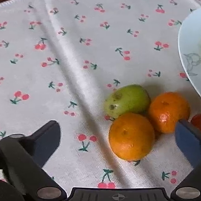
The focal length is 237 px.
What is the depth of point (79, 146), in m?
0.17
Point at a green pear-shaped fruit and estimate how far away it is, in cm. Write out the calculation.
Pixel: (126, 101)
Edge pixels: (103, 106), (149, 97)
Apparent size = sqrt((149 - 103)^2 + (106 - 97)^2) = 47 px
Physical size ≈ 3.7 cm
Distance from the camera = focal length * physical size / apparent size = 237 * 3.7 / 47 = 18.7 cm
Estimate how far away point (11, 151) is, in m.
0.08
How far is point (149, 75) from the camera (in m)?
0.23
